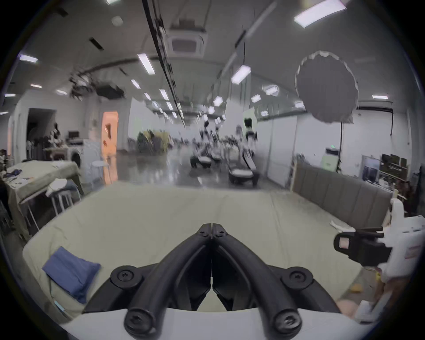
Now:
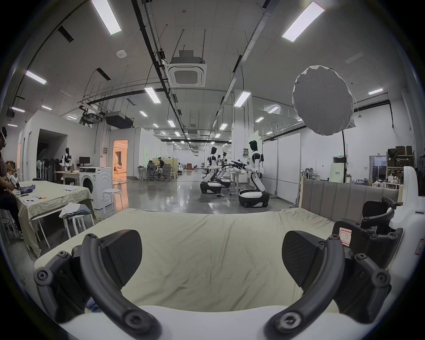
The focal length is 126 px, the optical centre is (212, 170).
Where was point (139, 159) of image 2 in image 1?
[129, 132]
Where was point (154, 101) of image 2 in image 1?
[148, 70]
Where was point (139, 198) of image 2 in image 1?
[128, 171]
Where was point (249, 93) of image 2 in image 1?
[248, 69]
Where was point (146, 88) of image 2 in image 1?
[140, 56]
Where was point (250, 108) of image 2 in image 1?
[248, 84]
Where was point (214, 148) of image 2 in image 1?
[206, 122]
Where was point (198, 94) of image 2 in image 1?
[195, 67]
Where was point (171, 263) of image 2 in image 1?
[159, 241]
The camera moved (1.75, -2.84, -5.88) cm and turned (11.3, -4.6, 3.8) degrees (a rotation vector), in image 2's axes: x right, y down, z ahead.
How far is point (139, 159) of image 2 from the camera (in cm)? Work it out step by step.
Same point in image 1: (129, 132)
Lens distortion: too large to triangulate
Depth by eye ≈ 663.2 cm
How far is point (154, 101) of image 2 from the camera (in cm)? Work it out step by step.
Same point in image 1: (148, 70)
Lens distortion: too large to triangulate
Depth by eye ≈ 418.7 cm
